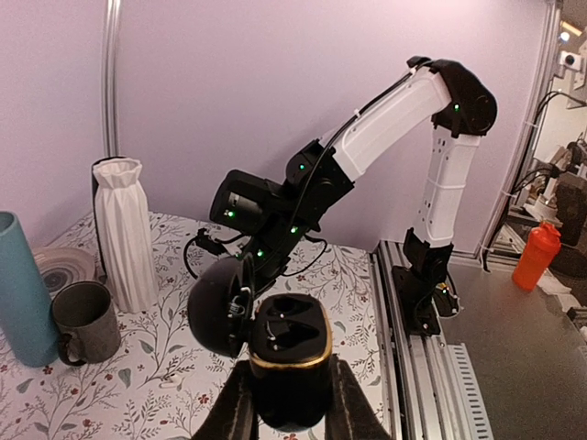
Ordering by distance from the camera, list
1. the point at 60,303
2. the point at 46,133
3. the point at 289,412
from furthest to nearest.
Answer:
the point at 46,133
the point at 60,303
the point at 289,412

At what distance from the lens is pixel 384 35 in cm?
55.4

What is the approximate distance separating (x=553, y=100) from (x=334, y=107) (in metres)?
0.554

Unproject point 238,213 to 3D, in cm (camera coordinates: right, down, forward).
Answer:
(-6.3, -0.3, 37.2)

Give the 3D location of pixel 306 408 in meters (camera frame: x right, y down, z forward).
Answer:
(0.004, 0.050, 0.071)

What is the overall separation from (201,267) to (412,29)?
0.651 m

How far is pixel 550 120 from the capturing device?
83.9 centimetres

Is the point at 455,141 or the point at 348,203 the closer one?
the point at 455,141

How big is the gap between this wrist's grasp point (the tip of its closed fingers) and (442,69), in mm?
376

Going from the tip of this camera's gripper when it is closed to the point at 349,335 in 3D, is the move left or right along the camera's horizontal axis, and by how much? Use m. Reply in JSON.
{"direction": "right", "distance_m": 0.097}

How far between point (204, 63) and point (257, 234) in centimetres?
45.6

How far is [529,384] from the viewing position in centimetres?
37.9

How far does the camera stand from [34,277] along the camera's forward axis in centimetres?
29.6

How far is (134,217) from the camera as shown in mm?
391

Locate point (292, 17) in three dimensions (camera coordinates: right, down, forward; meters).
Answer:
(0.004, -0.413, 0.564)

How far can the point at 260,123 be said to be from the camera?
0.678 metres

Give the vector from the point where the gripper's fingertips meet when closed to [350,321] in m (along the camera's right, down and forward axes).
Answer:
(0.104, 0.130, 0.418)

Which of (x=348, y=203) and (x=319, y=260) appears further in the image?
(x=348, y=203)

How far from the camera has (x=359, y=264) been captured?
0.670m

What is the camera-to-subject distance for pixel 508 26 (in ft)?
1.599

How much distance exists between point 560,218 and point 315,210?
1269mm

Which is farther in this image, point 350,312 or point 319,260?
point 319,260

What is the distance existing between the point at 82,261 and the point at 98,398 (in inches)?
11.82

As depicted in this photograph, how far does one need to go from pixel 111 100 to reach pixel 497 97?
935 mm

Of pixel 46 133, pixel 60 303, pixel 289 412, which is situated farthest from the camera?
pixel 46 133

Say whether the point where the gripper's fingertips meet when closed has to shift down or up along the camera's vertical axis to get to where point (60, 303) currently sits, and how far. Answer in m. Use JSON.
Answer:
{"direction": "down", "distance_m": 0.071}

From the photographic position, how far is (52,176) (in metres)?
0.548
